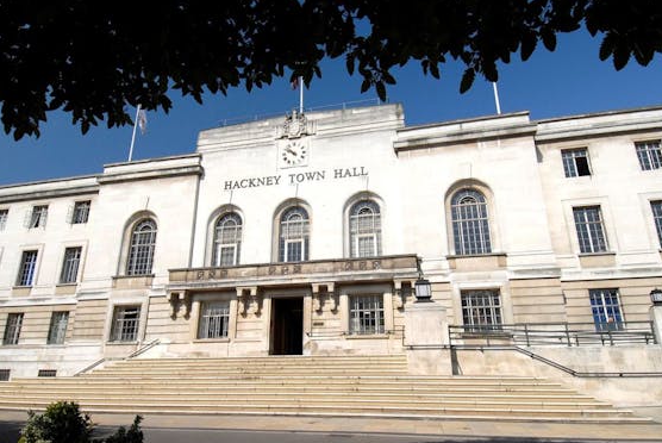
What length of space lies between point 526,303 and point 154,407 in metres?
17.7

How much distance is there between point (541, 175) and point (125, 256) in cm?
2632

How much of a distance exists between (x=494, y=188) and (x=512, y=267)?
4.64m

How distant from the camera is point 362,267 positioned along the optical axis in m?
22.8

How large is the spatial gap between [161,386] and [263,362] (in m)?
4.77

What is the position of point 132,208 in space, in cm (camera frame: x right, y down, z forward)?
(-1347, -83, 2866)

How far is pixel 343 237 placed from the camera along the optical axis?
83.0ft

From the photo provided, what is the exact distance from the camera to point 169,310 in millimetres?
25074

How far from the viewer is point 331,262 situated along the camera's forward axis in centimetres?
2328

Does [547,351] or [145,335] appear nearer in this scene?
[547,351]

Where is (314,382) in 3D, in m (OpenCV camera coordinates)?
(-0.63, 6.33, 16.38)

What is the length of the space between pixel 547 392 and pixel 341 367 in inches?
331

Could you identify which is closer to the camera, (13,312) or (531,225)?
(531,225)

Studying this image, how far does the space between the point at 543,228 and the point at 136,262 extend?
24753 millimetres

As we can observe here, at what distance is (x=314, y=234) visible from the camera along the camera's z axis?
2572 centimetres

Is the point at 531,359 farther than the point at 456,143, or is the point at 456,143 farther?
the point at 456,143

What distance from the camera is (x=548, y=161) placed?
24.7m

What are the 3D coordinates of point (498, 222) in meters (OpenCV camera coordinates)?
(9.25, 0.05, 23.50)

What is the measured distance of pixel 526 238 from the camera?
22.6 meters

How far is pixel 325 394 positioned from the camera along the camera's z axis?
49.1 feet

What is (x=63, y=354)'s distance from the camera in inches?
1030

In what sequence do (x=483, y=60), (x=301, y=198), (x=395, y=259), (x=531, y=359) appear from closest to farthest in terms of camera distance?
(x=483, y=60), (x=531, y=359), (x=395, y=259), (x=301, y=198)

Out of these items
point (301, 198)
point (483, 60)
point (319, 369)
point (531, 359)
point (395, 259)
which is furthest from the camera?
point (301, 198)
